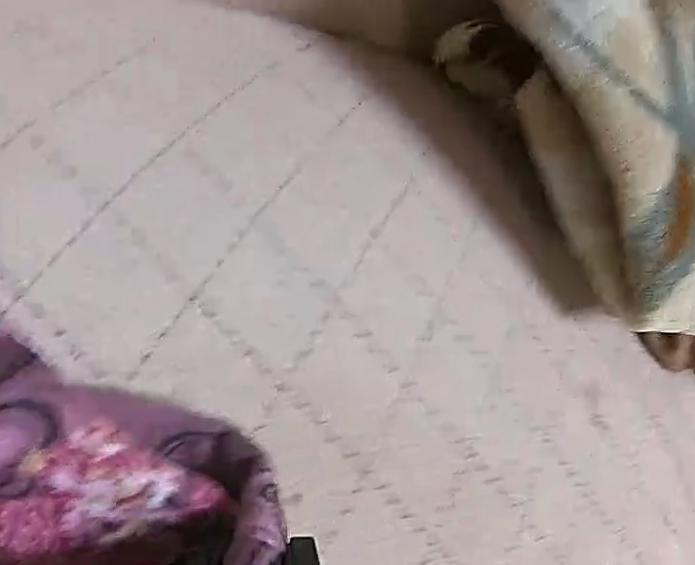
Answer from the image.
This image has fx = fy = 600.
[request] How far is the pink quilted bed seen at [256, 212] from where the picture was taken?
[1] 16.0 centimeters
[2] 8.9 centimeters
[reply] [1]
[request] Find the depth of the spot at [25, 425].
[1] 19.7 centimeters
[2] 9.5 centimeters
[reply] [2]
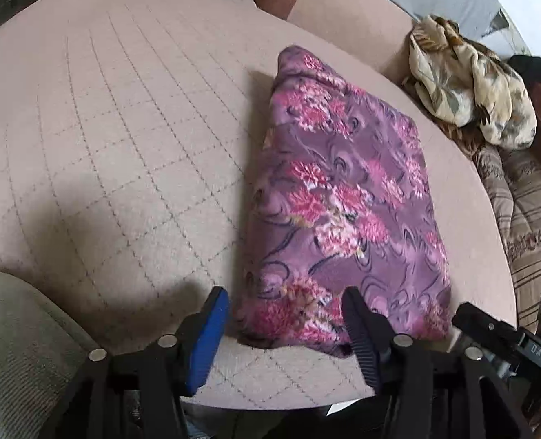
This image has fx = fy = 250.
[request] How far is the spot at [267, 145] from where the picture was taken?
[1] 8.3 centimeters
[2] 3.8 centimeters
[3] 18.1 centimeters
[4] 1.8 centimeters
[reply] [3]
[request] Find the depth of the pink quilted worktop seen at [103, 136].
[1] 8.5 centimeters
[2] 28.1 centimeters
[3] 15.5 centimeters
[4] 4.7 centimeters
[reply] [3]
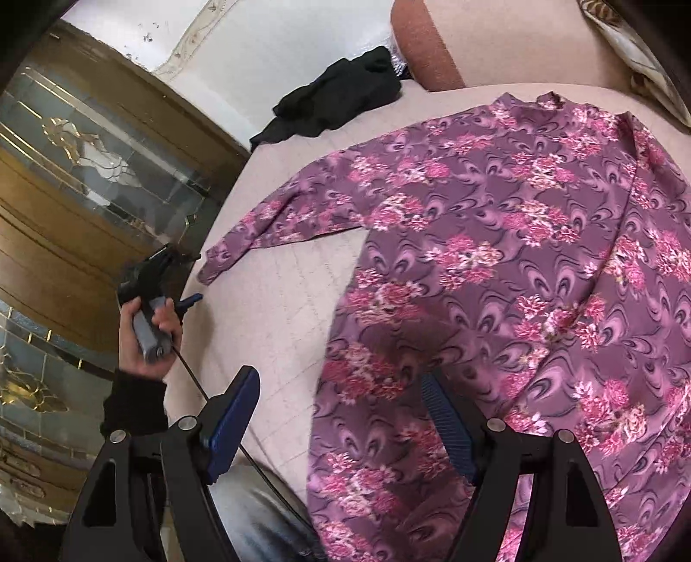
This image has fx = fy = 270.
[request] How far is the black garment seen at [340, 100] from where the picture was taken?
[1] 41.0 centimeters
[2] 86.4 centimeters
[reply] [1]
[request] Find the depth of the spot at [509, 340].
[1] 15.9 centimeters
[2] 24.7 centimeters
[3] 10.2 centimeters
[reply] [1]
